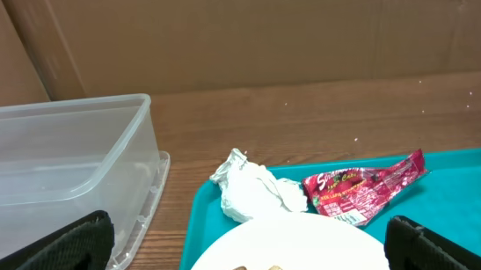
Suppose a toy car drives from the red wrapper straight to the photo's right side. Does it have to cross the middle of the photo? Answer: No
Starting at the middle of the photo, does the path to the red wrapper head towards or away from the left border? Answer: Away from
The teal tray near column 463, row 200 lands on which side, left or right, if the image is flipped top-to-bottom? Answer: Right
